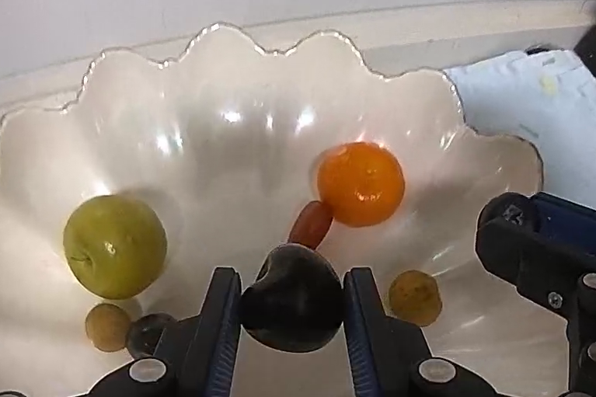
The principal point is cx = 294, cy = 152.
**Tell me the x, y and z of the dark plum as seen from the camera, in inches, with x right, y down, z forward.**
0.0, 1.3, 4.4

